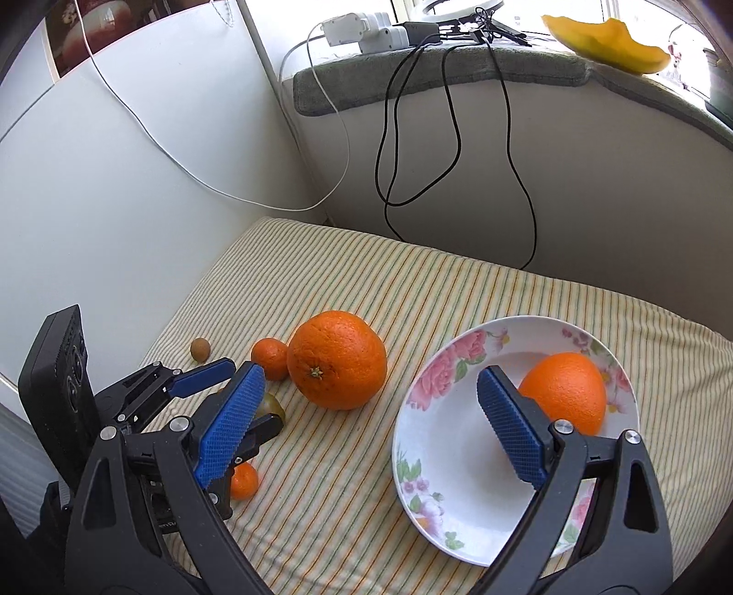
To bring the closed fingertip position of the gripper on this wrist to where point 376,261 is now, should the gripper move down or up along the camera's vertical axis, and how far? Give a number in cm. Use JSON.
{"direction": "up", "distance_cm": 6.7}

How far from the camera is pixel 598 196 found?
258 millimetres

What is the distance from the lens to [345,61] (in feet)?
0.987

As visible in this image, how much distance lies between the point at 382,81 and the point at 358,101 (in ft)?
0.165

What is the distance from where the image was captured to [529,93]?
218 mm

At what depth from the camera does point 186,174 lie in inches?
12.40

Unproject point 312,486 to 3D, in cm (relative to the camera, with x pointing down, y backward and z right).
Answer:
(15.3, -17.7, -4.4)

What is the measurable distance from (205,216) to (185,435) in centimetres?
39.1

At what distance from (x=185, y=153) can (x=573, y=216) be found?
21.52 inches

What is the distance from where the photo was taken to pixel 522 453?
2.65 inches

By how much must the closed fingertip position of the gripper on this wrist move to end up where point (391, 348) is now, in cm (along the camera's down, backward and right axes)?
(1.5, -11.1, 1.9)

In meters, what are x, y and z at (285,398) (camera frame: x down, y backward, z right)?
(0.099, -0.235, -0.076)

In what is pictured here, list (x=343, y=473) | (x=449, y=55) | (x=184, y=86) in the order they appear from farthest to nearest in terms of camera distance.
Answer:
(x=184, y=86) → (x=449, y=55) → (x=343, y=473)

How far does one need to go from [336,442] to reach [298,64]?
549 millimetres

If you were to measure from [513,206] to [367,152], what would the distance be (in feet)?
0.763

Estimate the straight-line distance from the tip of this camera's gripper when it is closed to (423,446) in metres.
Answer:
0.083

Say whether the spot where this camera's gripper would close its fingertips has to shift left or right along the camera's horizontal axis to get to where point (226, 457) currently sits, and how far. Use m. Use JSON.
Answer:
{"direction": "left", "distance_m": 0.046}

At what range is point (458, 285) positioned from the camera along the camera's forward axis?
26.2 centimetres

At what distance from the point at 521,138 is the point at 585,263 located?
0.729ft

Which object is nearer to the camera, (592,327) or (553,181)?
(592,327)

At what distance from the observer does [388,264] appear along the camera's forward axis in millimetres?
299

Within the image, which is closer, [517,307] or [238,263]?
[517,307]

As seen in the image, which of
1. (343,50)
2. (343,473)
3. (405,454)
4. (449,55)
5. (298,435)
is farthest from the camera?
(343,50)

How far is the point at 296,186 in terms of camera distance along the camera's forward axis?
504 millimetres

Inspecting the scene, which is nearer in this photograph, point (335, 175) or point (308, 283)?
point (308, 283)

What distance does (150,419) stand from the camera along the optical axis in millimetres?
140

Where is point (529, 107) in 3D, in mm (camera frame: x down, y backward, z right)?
(-206, -231, 182)
